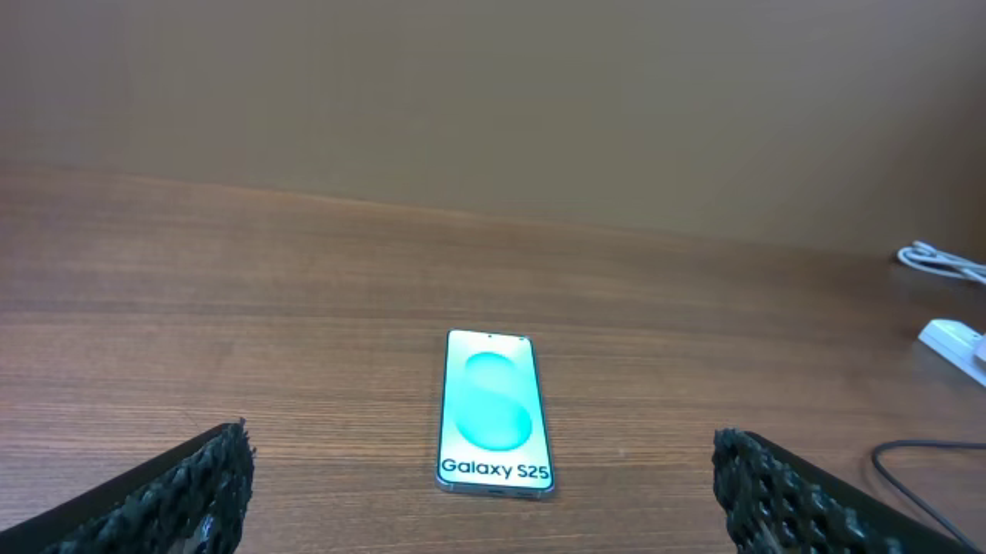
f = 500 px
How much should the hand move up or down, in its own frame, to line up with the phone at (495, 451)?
16.0 centimeters down
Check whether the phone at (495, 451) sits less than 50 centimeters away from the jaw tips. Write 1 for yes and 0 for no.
1
